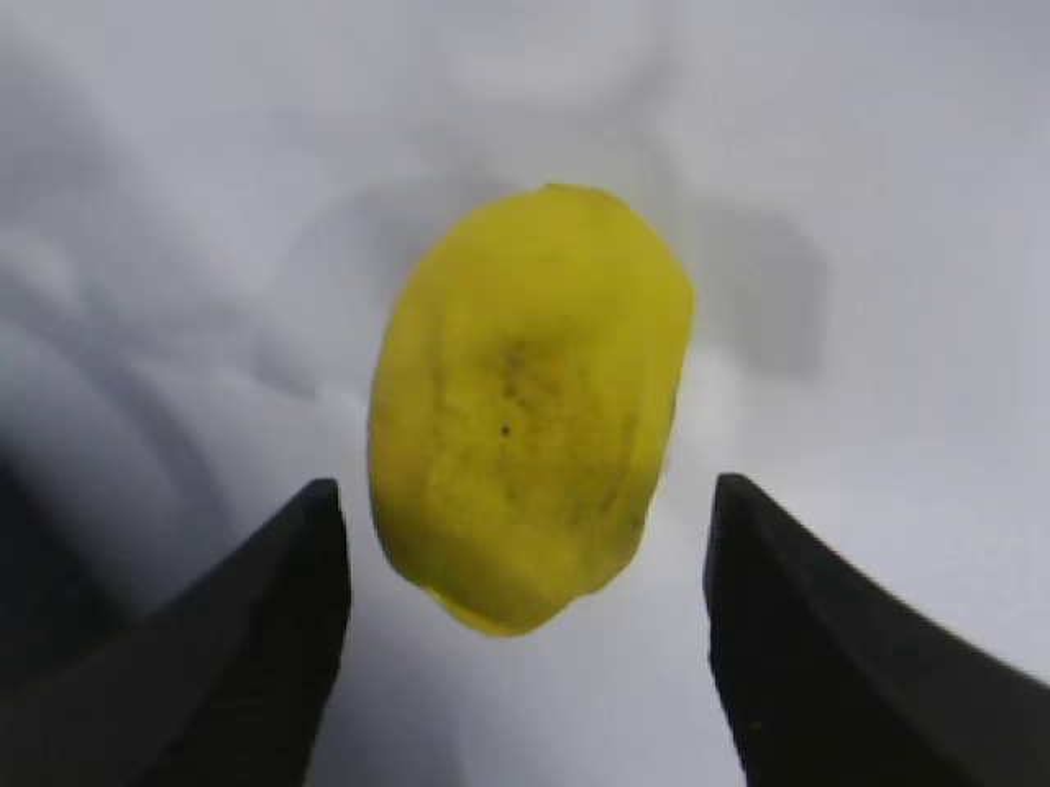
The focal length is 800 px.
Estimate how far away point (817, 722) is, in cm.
8.2
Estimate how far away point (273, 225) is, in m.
0.15
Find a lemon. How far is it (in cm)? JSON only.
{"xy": [537, 336], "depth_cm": 9.9}
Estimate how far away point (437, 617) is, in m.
0.17
